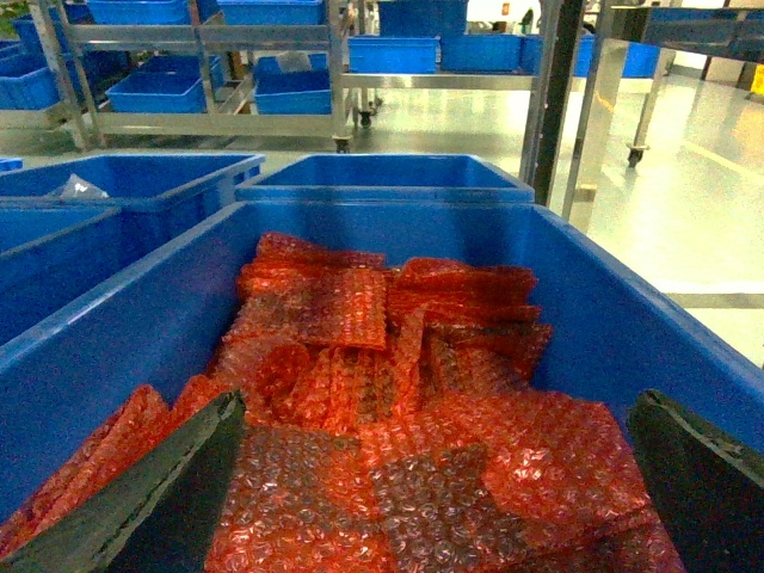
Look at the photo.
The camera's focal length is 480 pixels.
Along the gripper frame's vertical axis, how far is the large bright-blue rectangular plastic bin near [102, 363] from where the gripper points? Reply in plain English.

The up/down offset of the large bright-blue rectangular plastic bin near [102, 363] from the tool axis, in the tool frame, is 97 millimeters down.

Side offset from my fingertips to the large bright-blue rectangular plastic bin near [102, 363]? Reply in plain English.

The arm's lateral step to align the jaws with the large bright-blue rectangular plastic bin near [102, 363] is 175 millimeters to the left.

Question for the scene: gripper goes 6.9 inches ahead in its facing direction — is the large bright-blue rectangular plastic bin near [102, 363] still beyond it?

no

